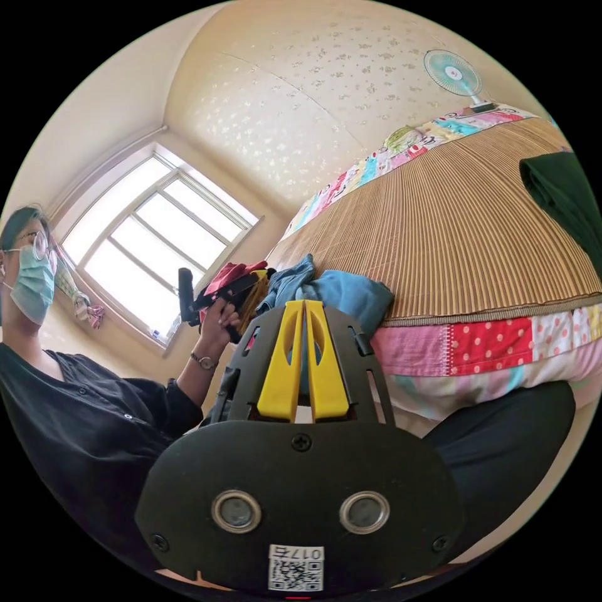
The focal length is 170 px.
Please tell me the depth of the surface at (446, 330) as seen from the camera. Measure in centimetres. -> 17.8cm
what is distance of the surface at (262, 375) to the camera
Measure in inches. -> 2.8in
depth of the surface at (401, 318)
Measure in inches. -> 9.5in
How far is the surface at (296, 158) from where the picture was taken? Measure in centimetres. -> 139.7cm
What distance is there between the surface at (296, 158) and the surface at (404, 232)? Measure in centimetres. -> 170.5cm
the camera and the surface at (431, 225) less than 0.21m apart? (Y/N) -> N
